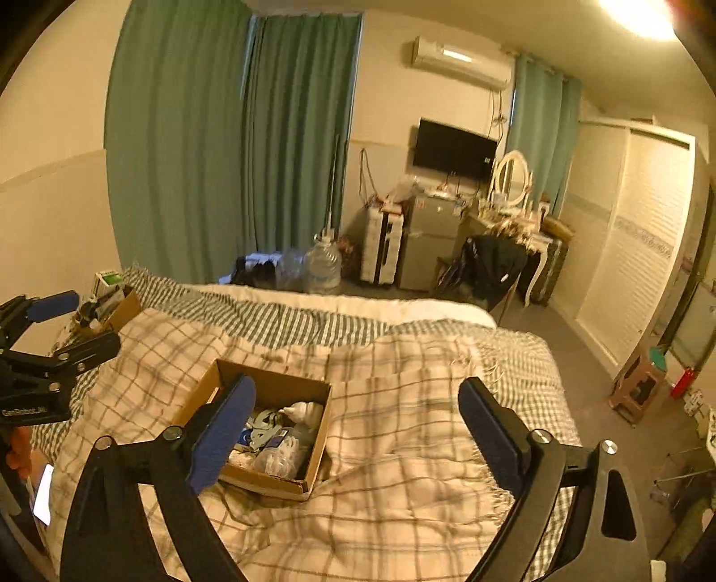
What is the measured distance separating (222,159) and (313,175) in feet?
2.758

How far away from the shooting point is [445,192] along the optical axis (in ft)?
6.963

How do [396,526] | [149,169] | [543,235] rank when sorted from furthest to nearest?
1. [543,235]
2. [149,169]
3. [396,526]

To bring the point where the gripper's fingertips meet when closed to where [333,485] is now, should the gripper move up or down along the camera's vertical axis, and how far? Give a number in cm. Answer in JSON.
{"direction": "down", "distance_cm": 24.3}

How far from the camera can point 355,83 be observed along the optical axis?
5.888 feet

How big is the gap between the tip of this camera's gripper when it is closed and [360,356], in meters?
0.446

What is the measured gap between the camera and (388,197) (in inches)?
88.52

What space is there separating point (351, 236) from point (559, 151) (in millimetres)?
2348

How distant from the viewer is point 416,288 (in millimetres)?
2308

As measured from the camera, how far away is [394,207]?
2048mm

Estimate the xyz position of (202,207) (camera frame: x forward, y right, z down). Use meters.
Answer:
(1.557, -1.043, -0.620)

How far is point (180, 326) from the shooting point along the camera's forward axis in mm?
555

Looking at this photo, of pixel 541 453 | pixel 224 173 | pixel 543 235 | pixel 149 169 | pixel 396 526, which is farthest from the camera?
pixel 543 235

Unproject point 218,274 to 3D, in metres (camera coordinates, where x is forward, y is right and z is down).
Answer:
(1.968, -1.100, -0.202)

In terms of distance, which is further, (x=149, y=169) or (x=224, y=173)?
(x=224, y=173)

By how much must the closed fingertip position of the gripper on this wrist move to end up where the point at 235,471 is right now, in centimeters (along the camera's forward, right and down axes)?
(16.2, -16.6, 19.4)

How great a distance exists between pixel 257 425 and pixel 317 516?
20.8 centimetres

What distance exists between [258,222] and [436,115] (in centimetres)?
187.9

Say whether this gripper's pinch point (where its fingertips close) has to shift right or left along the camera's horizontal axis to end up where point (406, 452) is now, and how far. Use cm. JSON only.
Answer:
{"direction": "right", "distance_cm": 7.5}

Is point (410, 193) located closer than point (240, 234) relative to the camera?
Yes

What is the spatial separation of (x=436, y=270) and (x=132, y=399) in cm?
189.5

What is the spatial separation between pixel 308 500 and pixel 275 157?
8.095ft

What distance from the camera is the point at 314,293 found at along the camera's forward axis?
1.998m

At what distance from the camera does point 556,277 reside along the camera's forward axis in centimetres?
222.8

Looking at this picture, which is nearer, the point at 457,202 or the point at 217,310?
the point at 217,310

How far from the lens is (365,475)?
13.42 inches

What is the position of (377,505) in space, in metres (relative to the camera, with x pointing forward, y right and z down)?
(0.295, 0.027, 0.276)
